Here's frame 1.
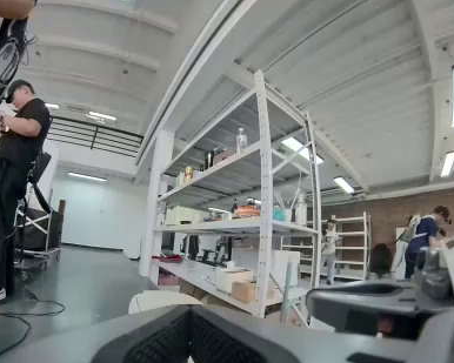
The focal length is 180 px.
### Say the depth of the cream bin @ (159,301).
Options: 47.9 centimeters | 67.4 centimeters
47.9 centimeters

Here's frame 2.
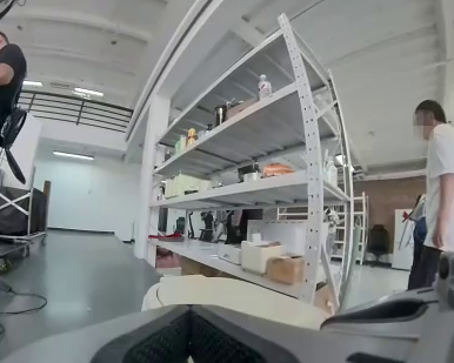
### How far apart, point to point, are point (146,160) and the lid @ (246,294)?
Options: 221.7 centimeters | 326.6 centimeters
221.7 centimeters

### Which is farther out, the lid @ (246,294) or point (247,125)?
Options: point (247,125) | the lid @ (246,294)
point (247,125)

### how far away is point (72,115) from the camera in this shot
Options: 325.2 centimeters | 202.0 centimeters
325.2 centimeters

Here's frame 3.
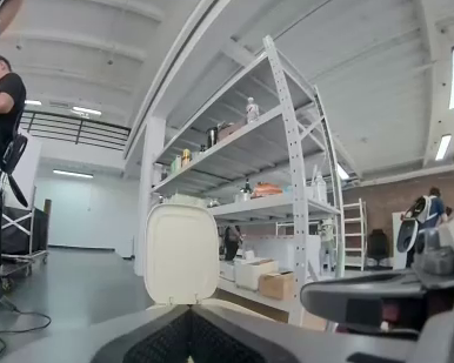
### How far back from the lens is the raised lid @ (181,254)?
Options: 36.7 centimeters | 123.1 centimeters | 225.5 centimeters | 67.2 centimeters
36.7 centimeters

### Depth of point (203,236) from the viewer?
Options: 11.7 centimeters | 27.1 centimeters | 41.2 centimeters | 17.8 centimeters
41.2 centimeters

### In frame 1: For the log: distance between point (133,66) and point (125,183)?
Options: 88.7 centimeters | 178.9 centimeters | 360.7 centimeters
360.7 centimeters

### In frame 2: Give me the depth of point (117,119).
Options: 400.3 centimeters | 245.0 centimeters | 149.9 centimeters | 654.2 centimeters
400.3 centimeters

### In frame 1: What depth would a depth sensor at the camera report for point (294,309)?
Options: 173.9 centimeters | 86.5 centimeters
86.5 centimeters

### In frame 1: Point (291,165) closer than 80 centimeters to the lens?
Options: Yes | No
No

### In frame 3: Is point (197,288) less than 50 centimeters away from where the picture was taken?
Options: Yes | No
Yes

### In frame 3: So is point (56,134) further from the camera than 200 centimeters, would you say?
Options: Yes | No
Yes

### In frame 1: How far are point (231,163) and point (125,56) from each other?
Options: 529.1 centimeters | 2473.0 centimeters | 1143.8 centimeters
529.1 centimeters

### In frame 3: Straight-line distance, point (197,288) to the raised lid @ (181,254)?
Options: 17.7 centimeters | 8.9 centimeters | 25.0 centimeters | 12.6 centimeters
8.9 centimeters

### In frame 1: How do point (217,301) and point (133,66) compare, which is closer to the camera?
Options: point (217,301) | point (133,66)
point (217,301)

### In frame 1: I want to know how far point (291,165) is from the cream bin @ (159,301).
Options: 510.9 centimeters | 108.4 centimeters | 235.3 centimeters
108.4 centimeters

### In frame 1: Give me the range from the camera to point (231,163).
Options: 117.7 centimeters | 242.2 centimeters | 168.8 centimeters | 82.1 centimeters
117.7 centimeters

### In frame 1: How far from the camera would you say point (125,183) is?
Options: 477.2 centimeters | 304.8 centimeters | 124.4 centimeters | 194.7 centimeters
477.2 centimeters

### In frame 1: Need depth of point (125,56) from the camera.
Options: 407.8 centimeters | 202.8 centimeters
407.8 centimeters

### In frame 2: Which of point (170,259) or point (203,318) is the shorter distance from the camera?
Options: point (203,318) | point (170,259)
point (203,318)

